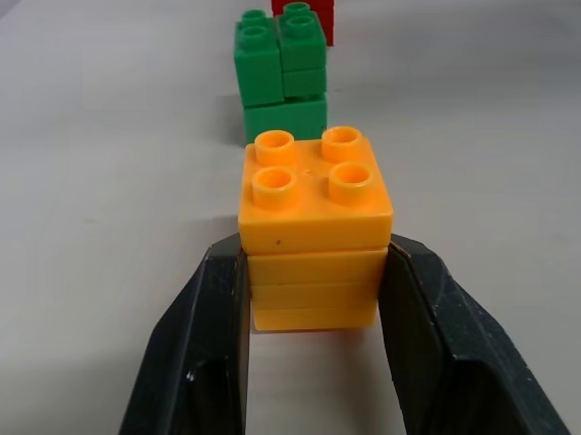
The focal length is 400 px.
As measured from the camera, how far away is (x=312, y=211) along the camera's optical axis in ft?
0.27

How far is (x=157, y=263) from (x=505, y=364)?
0.08m

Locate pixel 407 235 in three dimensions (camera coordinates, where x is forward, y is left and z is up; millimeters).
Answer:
(96, -28, -4)

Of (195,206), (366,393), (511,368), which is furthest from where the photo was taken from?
(195,206)

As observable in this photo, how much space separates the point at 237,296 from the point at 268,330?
3.2cm

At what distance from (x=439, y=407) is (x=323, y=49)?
105 millimetres

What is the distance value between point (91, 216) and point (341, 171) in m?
0.09

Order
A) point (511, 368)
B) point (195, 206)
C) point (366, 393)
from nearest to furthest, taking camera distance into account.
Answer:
point (511, 368), point (366, 393), point (195, 206)

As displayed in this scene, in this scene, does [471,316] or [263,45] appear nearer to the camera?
[471,316]

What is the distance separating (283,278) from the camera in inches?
3.51

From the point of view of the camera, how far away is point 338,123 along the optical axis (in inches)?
6.11

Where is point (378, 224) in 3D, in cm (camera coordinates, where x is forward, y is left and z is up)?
(8.0, -1.7, -0.1)

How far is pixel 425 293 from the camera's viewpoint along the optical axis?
0.229ft

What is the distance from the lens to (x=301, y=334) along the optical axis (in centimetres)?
8.9

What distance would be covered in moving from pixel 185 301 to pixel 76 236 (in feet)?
0.23

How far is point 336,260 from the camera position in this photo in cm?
8.6

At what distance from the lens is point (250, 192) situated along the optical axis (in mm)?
87

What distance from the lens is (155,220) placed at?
12.2 cm

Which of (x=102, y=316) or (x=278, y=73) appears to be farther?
(x=278, y=73)

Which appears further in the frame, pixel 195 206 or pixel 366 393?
pixel 195 206

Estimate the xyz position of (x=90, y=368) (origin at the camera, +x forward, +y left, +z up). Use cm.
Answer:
(9.0, 4.7, -3.5)

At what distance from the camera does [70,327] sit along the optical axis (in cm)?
9.9

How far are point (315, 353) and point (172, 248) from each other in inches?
1.90
